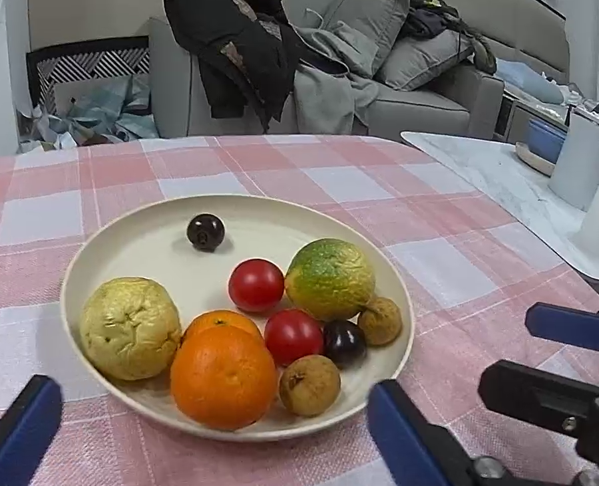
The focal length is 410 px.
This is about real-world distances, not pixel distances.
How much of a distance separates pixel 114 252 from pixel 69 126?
129.4 centimetres

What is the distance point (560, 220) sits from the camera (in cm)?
85.6

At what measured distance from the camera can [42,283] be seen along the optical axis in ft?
0.847

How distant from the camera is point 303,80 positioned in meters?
1.410

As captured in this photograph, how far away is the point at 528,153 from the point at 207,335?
134.9 cm

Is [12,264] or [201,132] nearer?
[12,264]

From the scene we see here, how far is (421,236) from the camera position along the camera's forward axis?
41.2 cm

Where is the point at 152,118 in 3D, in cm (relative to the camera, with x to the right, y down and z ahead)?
(-68.6, -61.4, 181.6)

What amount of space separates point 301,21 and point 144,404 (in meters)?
2.424

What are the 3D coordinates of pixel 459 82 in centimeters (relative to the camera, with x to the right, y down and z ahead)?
(84.5, -80.5, 186.6)

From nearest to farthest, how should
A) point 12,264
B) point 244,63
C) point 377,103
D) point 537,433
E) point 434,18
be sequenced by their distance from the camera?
point 537,433
point 12,264
point 244,63
point 377,103
point 434,18

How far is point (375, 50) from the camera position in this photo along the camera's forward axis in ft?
5.814

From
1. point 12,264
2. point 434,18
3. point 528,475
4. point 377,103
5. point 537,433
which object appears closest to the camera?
point 528,475

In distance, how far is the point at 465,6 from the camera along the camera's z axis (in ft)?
8.431

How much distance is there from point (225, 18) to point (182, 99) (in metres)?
0.327

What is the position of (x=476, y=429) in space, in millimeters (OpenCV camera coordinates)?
(118, 113, 224)

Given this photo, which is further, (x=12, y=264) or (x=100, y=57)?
(x=100, y=57)

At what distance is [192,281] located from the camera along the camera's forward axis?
0.936ft

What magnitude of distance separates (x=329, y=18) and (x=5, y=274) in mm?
2222

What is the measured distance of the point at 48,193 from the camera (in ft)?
1.196

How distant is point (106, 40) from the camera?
1.699 m

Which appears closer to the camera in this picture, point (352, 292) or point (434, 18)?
point (352, 292)

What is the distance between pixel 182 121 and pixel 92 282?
115.9 centimetres
